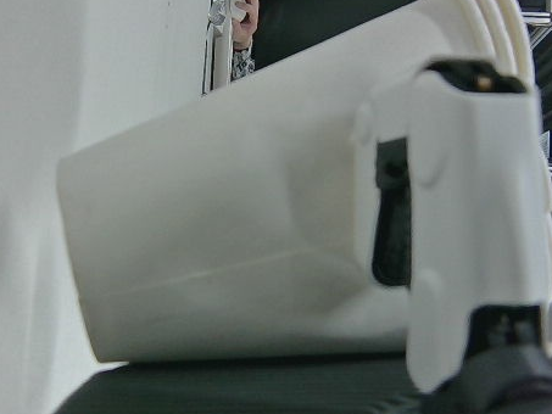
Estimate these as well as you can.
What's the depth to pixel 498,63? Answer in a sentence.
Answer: Pixel 498,63 lies at roughly 13.5 cm from the camera.
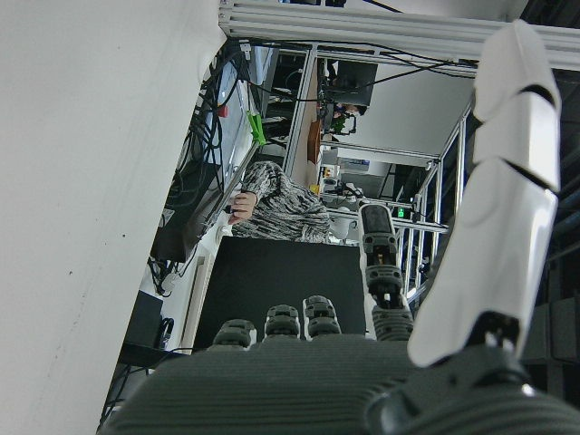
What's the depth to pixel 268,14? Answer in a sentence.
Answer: Pixel 268,14 lies at roughly 67.3 cm from the camera.
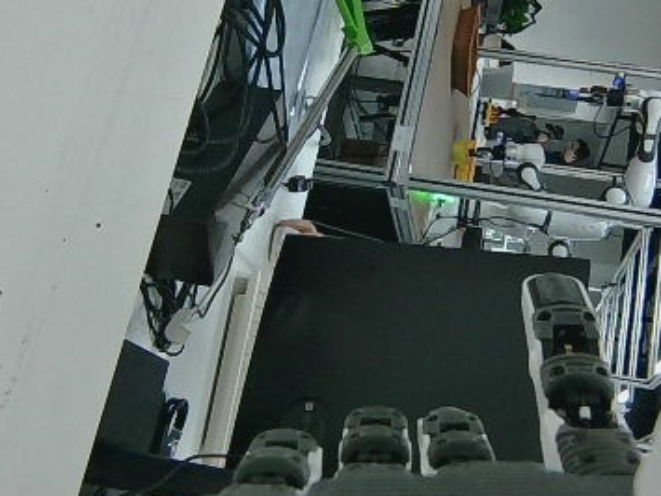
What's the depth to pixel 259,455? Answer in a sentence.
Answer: Pixel 259,455 lies at roughly 18.7 cm from the camera.
